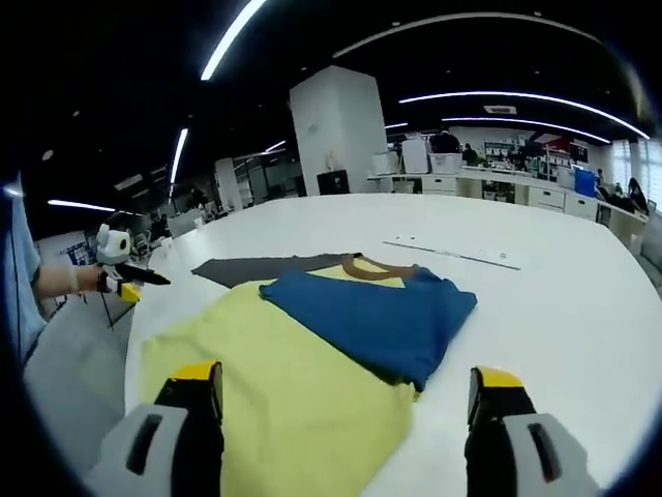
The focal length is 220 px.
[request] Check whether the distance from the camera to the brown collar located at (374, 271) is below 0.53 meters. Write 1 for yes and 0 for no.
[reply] 1
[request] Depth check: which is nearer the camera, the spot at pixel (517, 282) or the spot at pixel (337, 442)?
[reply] The spot at pixel (337, 442) is closer to the camera.
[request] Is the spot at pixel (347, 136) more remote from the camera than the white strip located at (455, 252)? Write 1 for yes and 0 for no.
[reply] 1
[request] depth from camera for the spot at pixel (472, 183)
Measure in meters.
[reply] Depth: 2.333 meters.
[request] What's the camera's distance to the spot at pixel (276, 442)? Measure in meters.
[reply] Around 0.119 meters.
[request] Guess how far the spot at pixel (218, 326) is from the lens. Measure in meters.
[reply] The depth is 0.260 meters.
